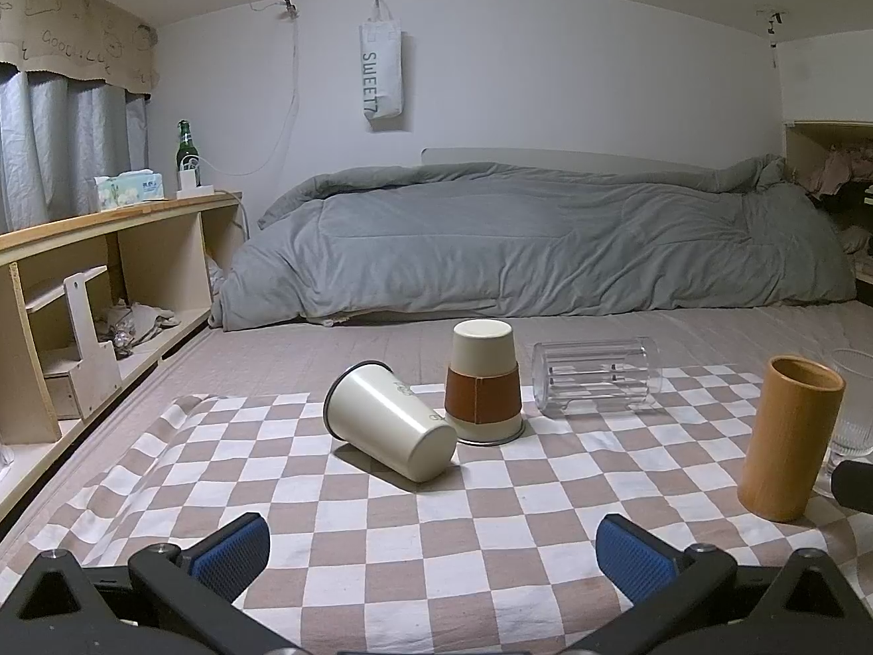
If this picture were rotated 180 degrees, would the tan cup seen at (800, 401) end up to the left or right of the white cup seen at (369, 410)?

left

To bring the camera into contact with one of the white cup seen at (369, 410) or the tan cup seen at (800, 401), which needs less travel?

the tan cup

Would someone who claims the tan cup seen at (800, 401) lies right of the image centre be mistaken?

no

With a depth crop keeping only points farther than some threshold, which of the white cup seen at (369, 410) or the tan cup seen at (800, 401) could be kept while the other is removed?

the white cup

